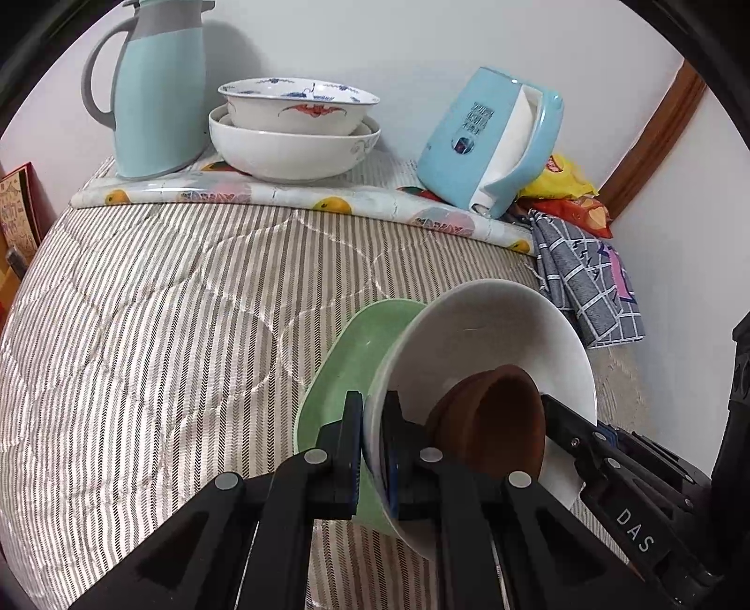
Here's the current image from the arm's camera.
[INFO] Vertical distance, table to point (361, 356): 3.2 centimetres
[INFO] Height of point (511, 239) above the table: 2.3 centimetres
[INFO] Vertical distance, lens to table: 18.7 centimetres
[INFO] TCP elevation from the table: 6.3 centimetres
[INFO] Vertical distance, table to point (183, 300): 0.0 centimetres
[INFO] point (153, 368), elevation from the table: 0.0 centimetres
